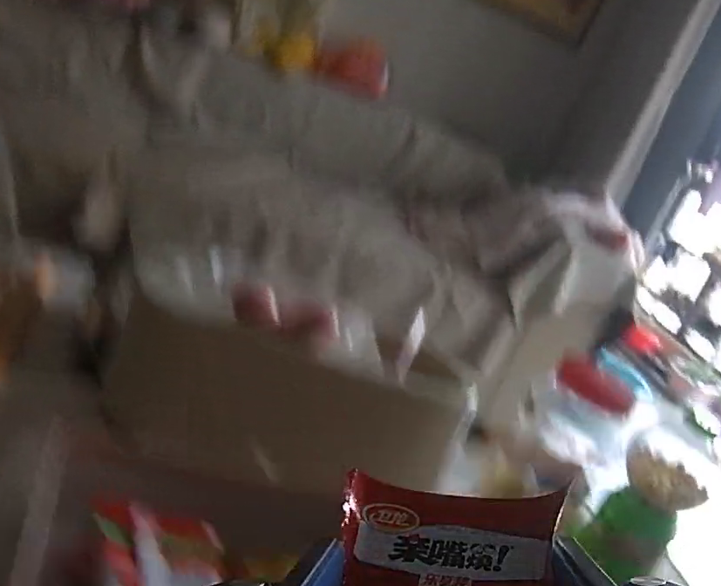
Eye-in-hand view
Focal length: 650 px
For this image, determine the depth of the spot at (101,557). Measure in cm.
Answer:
23.6 cm
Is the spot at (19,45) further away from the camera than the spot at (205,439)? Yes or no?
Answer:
Yes
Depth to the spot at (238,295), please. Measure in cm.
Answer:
36.8 cm
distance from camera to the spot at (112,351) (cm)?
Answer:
37.8 cm
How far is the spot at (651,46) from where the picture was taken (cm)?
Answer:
191.9 cm
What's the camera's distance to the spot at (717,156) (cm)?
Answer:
272.4 cm
